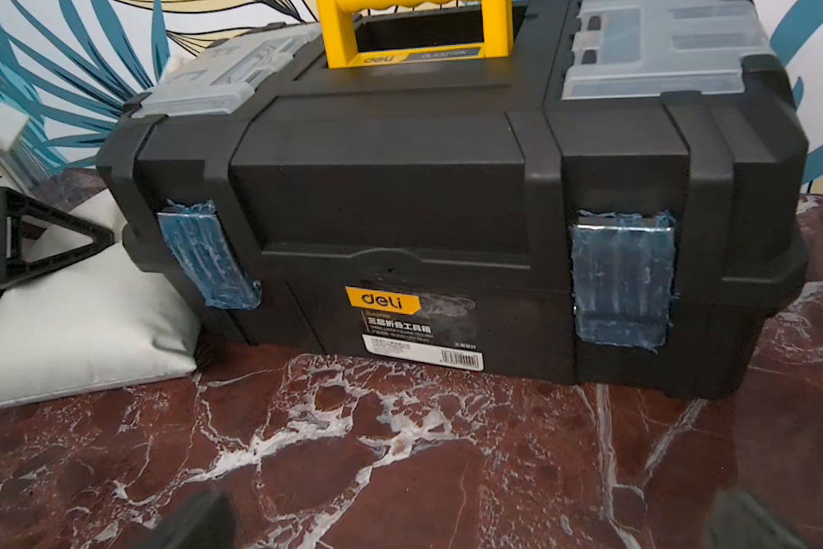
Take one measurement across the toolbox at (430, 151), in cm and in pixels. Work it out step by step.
Real span ≈ 38.6 cm
Opposite edges: (125, 113), (796, 198)
Apparent span = sqrt((796 - 125)^2 + (198 - 113)^2) = 676 px
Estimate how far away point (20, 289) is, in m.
0.386
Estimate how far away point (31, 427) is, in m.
0.391
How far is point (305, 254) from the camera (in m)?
0.304
